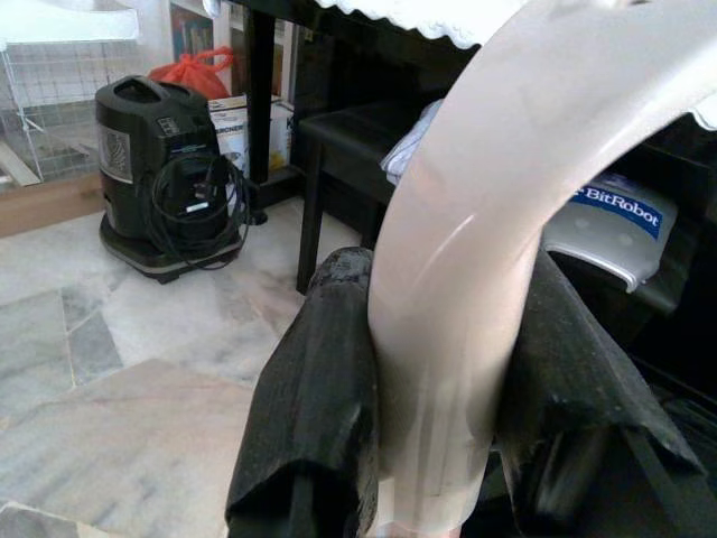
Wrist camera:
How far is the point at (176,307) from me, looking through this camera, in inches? 40.6 inches
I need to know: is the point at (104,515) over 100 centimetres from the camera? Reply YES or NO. NO
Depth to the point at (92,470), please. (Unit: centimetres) 73.6 centimetres
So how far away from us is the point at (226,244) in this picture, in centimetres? 111.9 centimetres
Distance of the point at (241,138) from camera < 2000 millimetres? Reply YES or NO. YES
